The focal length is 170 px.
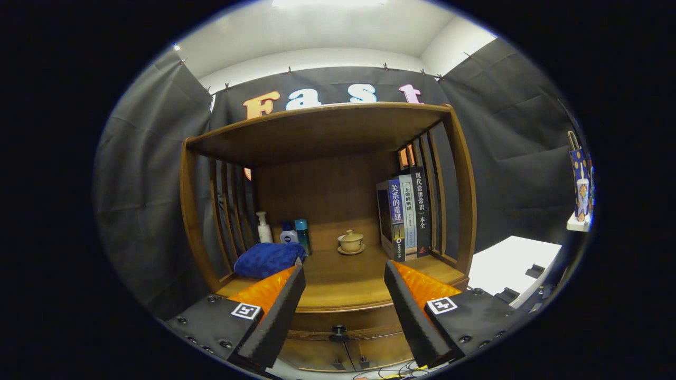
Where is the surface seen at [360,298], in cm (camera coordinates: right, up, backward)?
(3.4, -22.5, -28.0)

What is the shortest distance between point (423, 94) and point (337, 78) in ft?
2.225

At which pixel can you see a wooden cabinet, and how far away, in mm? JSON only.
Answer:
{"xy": [327, 132], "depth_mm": 383}

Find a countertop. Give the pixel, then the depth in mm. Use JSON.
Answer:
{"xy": [343, 279], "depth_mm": 369}

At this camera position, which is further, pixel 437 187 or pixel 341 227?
pixel 341 227

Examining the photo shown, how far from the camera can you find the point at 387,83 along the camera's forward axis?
101.1cm

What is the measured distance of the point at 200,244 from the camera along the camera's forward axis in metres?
0.263

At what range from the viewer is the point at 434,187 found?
16.47 inches

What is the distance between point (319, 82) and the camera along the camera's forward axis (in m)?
0.985

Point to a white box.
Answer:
[509, 266]

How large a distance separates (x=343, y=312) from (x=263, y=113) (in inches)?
50.29

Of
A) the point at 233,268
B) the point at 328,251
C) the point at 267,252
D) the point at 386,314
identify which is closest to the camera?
the point at 386,314

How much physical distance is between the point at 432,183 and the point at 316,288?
0.421 metres

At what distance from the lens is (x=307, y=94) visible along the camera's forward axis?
98.0cm

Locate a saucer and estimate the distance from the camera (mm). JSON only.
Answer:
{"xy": [351, 251], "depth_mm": 528}

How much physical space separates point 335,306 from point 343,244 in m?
0.279

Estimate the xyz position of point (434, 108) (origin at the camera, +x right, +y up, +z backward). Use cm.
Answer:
(19.1, 21.0, -27.8)

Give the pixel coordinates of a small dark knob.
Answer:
[338,331]

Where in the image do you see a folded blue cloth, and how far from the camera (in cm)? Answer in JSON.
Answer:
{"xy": [268, 259], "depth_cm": 39.7}

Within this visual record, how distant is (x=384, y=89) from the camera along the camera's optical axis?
1.006m

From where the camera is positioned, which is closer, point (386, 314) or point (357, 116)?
point (386, 314)

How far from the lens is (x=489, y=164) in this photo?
95.1 cm

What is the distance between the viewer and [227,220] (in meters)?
0.395
